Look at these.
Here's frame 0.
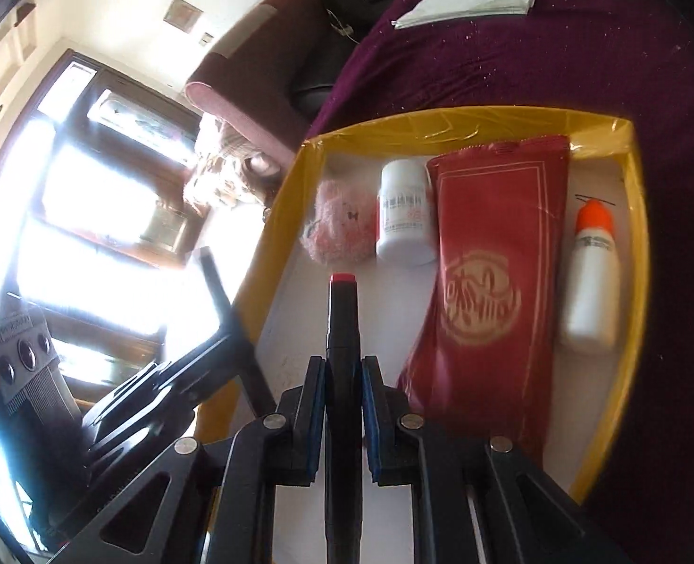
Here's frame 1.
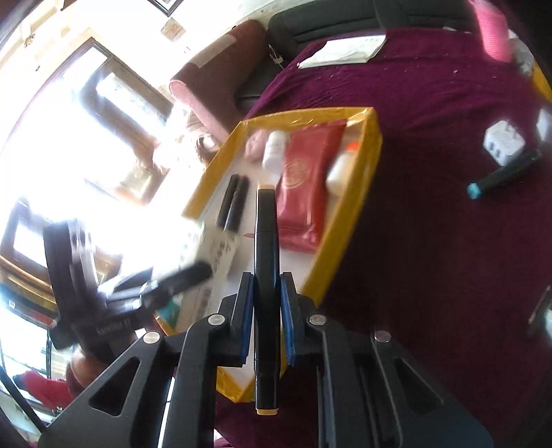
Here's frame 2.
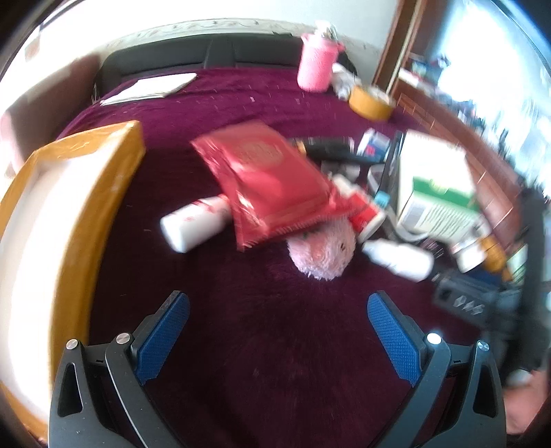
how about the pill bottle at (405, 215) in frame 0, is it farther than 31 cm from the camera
no
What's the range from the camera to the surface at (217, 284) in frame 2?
14.8 cm
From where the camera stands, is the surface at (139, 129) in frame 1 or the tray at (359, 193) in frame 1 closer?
the tray at (359, 193) in frame 1
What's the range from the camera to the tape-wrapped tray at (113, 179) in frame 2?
15.1 cm
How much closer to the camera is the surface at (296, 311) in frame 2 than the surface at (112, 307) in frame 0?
200.4 cm
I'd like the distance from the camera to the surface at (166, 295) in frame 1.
14.4 cm
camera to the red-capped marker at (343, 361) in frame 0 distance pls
11.6 cm
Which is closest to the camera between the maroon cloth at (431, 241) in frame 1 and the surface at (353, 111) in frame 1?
the maroon cloth at (431, 241) in frame 1
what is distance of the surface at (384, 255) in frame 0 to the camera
16.1 cm
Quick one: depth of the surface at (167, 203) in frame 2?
18.0 cm
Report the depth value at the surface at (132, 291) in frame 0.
228.1 cm
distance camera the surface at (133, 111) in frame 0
194.9 cm
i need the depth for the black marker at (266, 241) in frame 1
12.8 cm
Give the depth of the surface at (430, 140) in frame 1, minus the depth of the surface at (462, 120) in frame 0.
3.1 cm
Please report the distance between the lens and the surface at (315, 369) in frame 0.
10.8 cm
